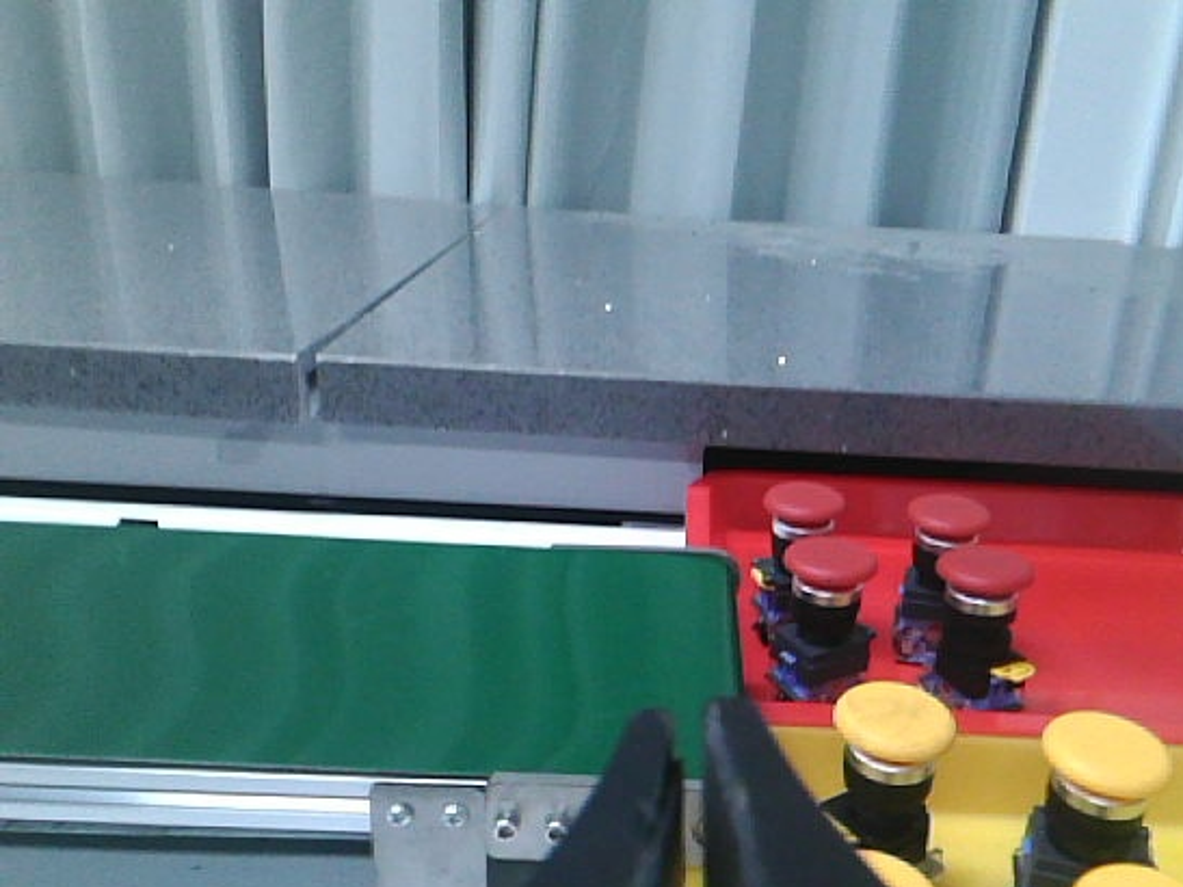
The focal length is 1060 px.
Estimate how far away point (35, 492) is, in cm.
63.8
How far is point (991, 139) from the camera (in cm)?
120.3
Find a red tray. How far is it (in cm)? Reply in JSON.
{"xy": [1171, 615], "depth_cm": 56.2}
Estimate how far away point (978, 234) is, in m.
1.15
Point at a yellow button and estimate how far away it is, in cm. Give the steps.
Position in the image: (892, 723)
Opposite edges: (833, 722), (954, 722)
Size in pixels = 954 − 833 = 121 px
Real size ≈ 3.7 cm
Depth = focal length × real size / size in pixels = 1060 × 3.7 / 121 = 32.4 cm
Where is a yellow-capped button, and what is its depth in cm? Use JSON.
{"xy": [1108, 756], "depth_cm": 32.0}
